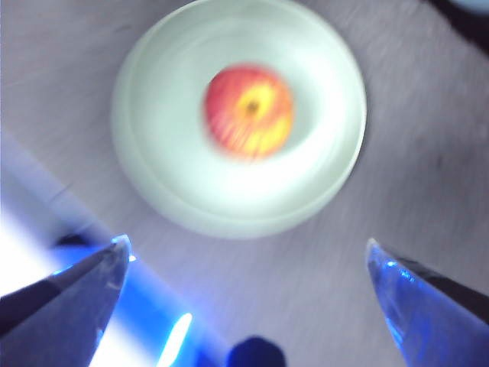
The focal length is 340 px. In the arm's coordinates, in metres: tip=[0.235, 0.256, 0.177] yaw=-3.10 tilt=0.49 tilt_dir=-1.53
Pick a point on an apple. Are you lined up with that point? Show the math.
Apple: at (248, 106)
Spot straight below the gripper: (248, 234)
Error right in the picture ≈ -0.001 m
Error up in the picture ≈ 0.091 m
Picture right, in the arm's axes = (cos(yaw), sin(yaw)) = (cos(-3.10), sin(-3.10)) = (-0.999, -0.042)
Picture up, in the arm's axes = (-sin(yaw), cos(yaw)) = (0.042, -0.999)
Move = error right × picture right + error up × picture up = -0.001 × (-0.999, -0.042) + 0.091 × (0.042, -0.999) = (0.005, -0.091) m
Goal = tip + move = (0.235, 0.256) + (0.005, -0.091) = (0.240, 0.165) m
Distance to move = √(0.005² + (-0.091)²) = 0.091 m
Lined up (within 0.02 m)? 0.091 ≥ 0.02, so no
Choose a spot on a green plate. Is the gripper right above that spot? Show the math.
Green plate: at (216, 194)
Spot straight below the gripper: (248, 234)
Error right in the picture ≈ -0.029 m
Error up in the picture ≈ 0.035 m
Picture right, in the arm's axes = (cos(yaw), sin(yaw)) = (cos(-3.10), sin(-3.10)) = (-0.999, -0.042)
Picture up, in the arm's axes = (-sin(yaw), cos(yaw)) = (0.042, -0.999)
Move = error right × picture right + error up × picture up = -0.029 × (-0.999, -0.042) + 0.035 × (0.042, -0.999) = (0.030, -0.034) m
Goal = tip + move = (0.235, 0.256) + (0.030, -0.034) = (0.265, 0.222) m
Distance to move = √(0.030² + (-0.034)²) = 0.045 m
Lined up (within 0.02 m)? 0.045 ≥ 0.02, so no
